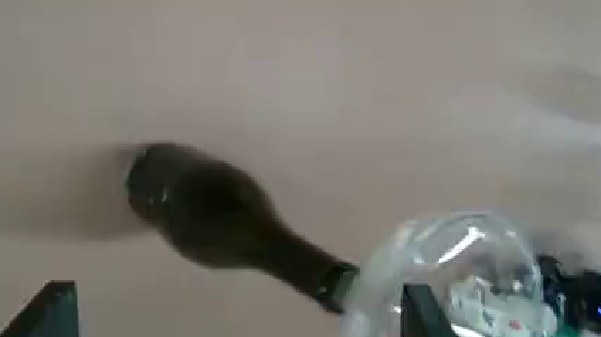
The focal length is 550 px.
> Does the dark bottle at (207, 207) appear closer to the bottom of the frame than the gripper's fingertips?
no
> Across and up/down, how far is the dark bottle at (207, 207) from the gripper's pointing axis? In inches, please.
left by 1.7; down by 1.9
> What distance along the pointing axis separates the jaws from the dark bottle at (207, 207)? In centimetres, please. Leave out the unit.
24.0
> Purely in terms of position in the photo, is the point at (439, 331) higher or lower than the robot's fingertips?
lower
